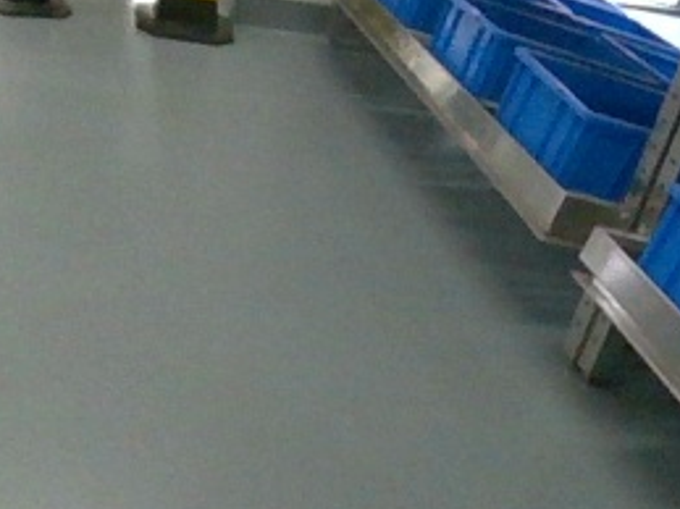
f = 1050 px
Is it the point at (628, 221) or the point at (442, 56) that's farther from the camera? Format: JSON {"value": "point at (442, 56)"}
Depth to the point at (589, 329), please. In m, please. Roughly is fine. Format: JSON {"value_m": 2.2}
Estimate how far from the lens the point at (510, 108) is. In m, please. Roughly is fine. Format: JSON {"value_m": 2.4}
